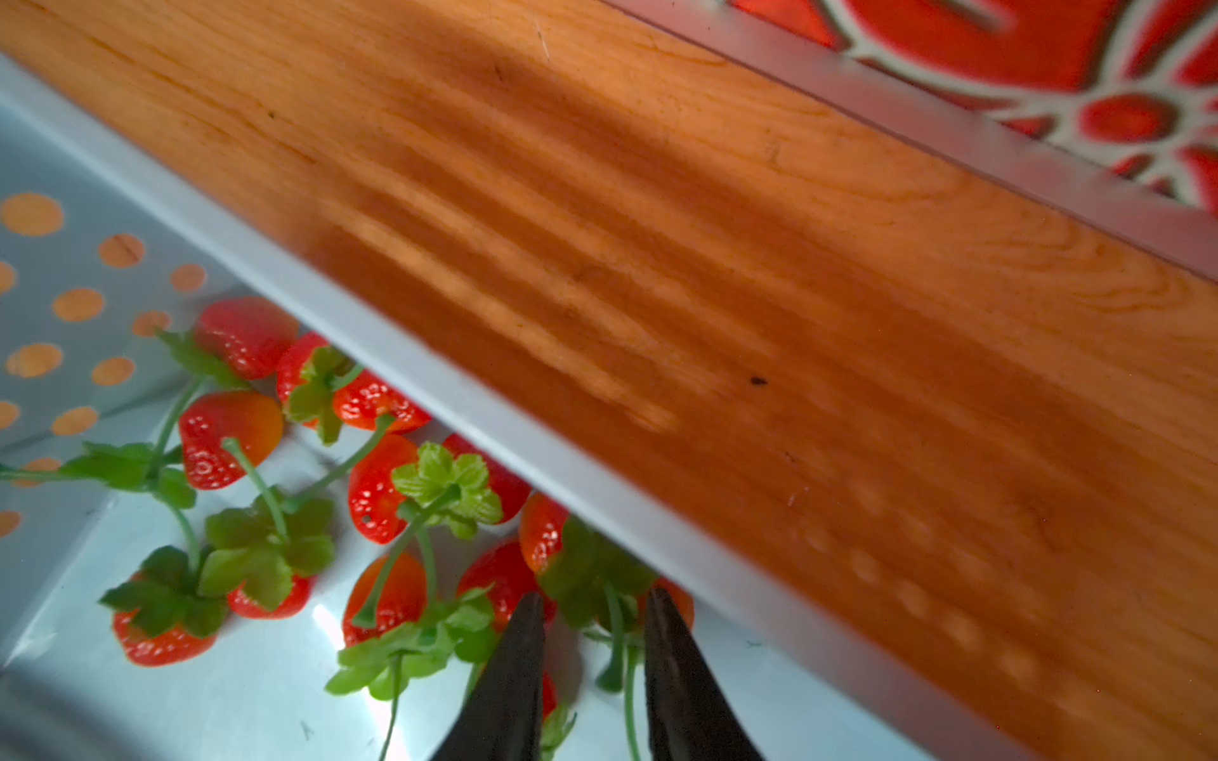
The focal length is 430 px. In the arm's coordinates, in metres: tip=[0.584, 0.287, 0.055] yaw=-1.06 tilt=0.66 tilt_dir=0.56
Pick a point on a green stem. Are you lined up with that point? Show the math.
Green stem: at (615, 633)
Spot straight below the gripper: (601, 602)
Error right in the picture ≈ 0.003 m
Error up in the picture ≈ -0.006 m
Picture right, in the arm's axes = (cos(yaw), sin(yaw)) = (cos(-1.06), sin(-1.06)) = (0.489, -0.872)
Picture up, in the arm's axes = (-sin(yaw), cos(yaw)) = (0.872, 0.489)
Move = error right · picture right + error up · picture up = 0.003 · (0.489, -0.872) + (-0.006) · (0.872, 0.489) = (-0.004, -0.006) m
Goal = tip + move = (0.584, 0.287) + (-0.004, -0.006) = (0.580, 0.281) m
Distance to move = √((-0.004)² + (-0.006)²) = 0.007 m
Lined up (within 0.02 m)? 0.007 < 0.02, so yes
